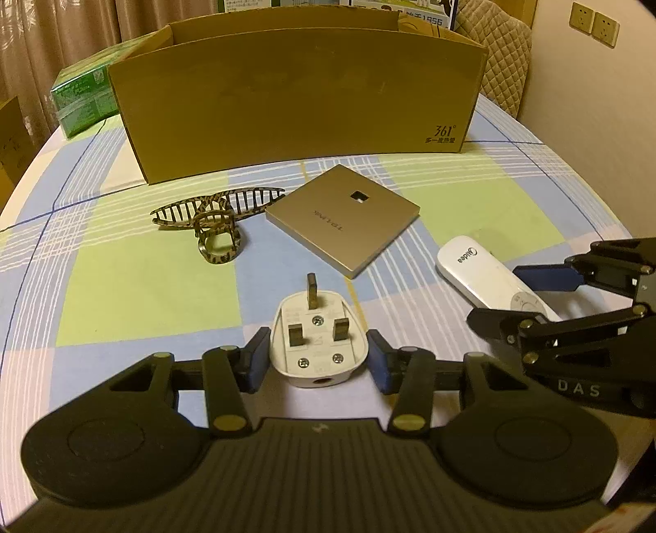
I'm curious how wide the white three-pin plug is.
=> 5.2 cm.
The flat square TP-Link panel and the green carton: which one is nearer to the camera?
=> The flat square TP-Link panel.
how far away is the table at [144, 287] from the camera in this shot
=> 18.9 cm.
